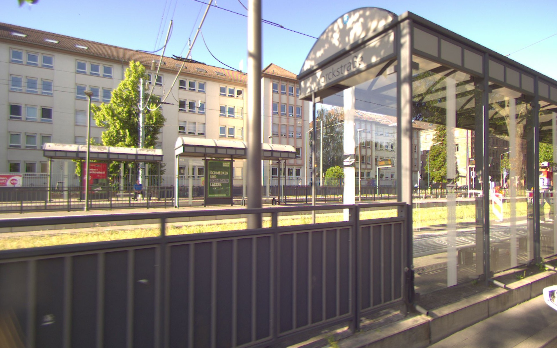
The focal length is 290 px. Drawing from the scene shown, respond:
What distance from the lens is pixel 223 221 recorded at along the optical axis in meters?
10.4

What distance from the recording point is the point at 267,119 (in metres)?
44.2

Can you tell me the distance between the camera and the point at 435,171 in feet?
197

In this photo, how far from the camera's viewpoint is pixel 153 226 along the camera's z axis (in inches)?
355

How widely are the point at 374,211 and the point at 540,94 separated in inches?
396

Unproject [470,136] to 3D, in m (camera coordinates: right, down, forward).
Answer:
(2.20, -0.44, 3.30)

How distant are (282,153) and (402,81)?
1163cm

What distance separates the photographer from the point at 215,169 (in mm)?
14201

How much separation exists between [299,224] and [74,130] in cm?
3896

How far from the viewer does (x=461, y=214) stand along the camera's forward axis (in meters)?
12.5

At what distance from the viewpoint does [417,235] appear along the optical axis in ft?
19.5

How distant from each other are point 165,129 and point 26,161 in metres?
16.4

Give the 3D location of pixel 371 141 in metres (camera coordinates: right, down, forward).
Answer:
(19.61, -7.10, 61.90)

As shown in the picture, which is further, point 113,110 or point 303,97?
point 113,110

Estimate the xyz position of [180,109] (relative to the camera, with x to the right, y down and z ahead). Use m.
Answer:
(-15.28, -9.72, 43.33)

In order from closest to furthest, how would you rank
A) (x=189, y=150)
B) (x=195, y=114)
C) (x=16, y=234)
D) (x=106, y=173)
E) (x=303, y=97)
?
(x=303, y=97), (x=16, y=234), (x=189, y=150), (x=106, y=173), (x=195, y=114)

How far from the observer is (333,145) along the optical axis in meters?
53.2

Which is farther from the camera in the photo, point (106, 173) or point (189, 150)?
point (106, 173)

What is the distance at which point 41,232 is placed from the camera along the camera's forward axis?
7779 mm

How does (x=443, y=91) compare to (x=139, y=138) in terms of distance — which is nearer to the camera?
(x=443, y=91)

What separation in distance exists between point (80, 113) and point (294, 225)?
3953 cm

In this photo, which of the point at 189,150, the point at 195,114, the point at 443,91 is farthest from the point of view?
the point at 195,114

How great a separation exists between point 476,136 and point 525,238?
6.21ft
